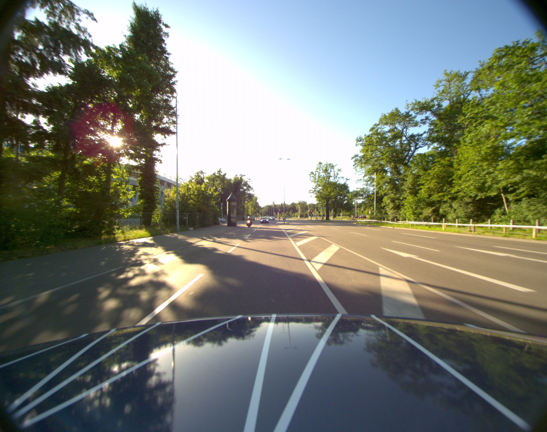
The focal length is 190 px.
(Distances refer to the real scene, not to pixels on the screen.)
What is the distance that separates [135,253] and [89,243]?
4045 mm

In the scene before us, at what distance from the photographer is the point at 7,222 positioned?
8.03 meters

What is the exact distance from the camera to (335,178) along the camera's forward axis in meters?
55.8

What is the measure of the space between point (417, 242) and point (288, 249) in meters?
7.23

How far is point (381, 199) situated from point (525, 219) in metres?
24.5

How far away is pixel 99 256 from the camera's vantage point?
8.86 metres

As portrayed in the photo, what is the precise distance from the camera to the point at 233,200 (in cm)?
3067

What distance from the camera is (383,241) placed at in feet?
36.7

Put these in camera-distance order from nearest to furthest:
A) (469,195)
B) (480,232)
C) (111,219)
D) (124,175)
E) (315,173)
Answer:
(111,219) < (480,232) < (124,175) < (469,195) < (315,173)

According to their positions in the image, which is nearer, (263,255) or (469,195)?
(263,255)

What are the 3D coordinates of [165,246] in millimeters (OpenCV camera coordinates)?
(-6567, 1694, 11593)

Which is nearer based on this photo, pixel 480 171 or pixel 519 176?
pixel 519 176

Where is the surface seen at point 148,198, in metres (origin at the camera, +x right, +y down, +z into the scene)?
(-13.87, -2.14, 21.19)

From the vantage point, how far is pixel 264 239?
537 inches

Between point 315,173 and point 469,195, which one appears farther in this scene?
point 315,173

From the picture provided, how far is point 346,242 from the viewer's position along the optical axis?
37.2 feet

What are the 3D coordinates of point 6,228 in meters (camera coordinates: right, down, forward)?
(-10.95, 0.44, 7.85)

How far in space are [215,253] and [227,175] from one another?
65.8 metres

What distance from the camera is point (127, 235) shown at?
15.4 meters

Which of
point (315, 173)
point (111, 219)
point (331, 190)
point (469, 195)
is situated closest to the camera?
point (111, 219)

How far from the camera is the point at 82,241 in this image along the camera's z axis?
493 inches

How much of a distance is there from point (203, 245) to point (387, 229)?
17.6 m

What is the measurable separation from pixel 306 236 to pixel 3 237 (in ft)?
52.1
